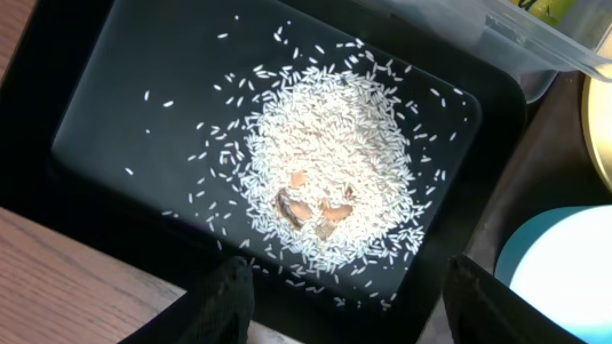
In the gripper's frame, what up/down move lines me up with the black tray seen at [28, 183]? The up/down offset of the black tray seen at [28, 183] from the tool axis, in the tool frame, is 5 centimeters down.
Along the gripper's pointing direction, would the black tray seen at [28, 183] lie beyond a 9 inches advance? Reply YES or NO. NO.
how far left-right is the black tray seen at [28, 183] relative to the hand The TCP must translate sideways to align with the black tray seen at [28, 183], by 20 centimeters left.
